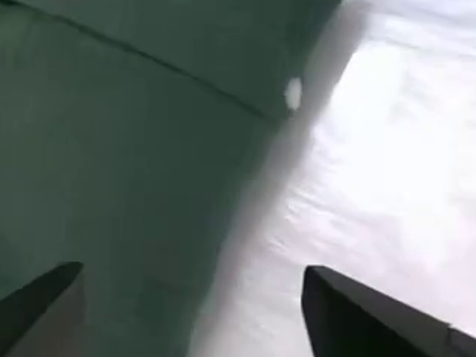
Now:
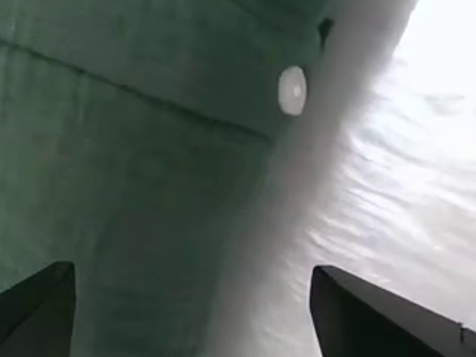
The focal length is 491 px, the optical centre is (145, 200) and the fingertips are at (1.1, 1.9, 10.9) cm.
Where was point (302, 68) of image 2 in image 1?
[301, 80]
